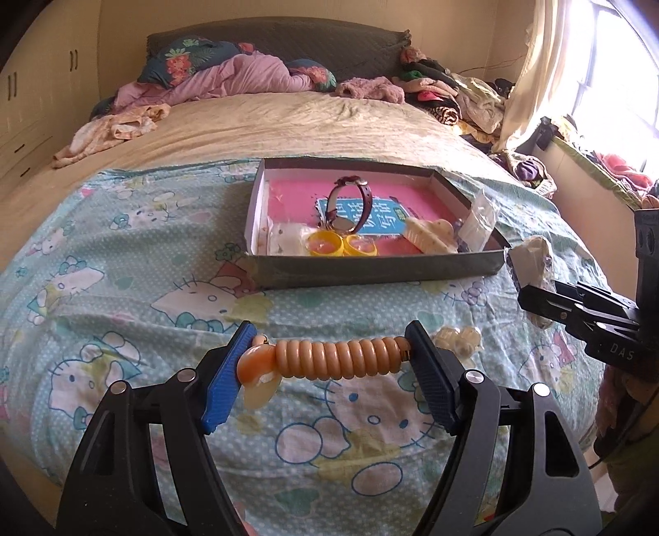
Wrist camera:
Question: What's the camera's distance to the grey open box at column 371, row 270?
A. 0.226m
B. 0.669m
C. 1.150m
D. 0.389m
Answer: A

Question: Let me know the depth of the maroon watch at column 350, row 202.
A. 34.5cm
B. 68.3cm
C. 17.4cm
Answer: A

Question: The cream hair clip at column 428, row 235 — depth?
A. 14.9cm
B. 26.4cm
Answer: B

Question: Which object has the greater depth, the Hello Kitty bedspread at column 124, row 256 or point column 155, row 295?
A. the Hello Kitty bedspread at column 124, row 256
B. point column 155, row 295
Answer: A

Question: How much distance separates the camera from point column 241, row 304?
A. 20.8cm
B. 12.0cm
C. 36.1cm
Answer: A

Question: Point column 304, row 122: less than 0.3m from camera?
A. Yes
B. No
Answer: B

